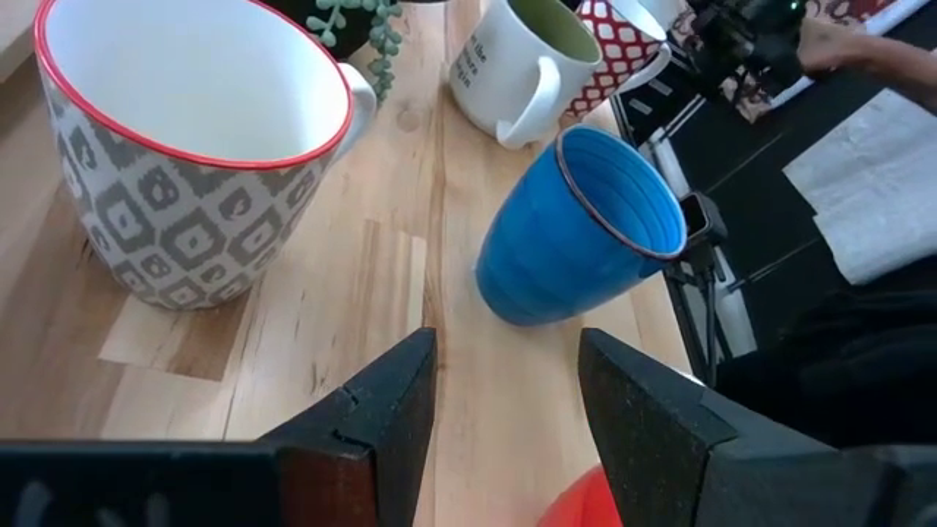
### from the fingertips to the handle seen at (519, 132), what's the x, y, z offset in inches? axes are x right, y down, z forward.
[1.0, -4.7, 9.4]

